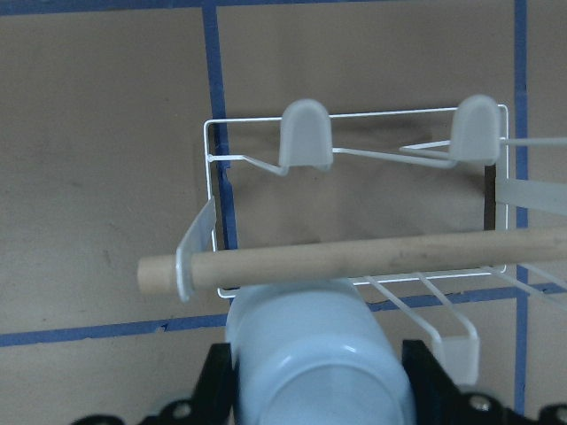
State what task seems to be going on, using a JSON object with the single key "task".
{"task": "moving a smooth, pale rounded object at a white wire rack"}
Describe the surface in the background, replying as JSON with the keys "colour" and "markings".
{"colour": "greyish brown", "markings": "blue lines"}
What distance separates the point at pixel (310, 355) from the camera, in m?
approximately 0.133 metres
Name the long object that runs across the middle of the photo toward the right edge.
It is a round, light-coloured wooden rod.
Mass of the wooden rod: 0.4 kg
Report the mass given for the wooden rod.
The wooden rod's mass is given as 0.4 kg.
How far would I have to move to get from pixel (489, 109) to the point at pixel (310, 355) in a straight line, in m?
approximately 0.113 metres
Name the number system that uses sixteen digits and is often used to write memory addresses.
Hexadecimal
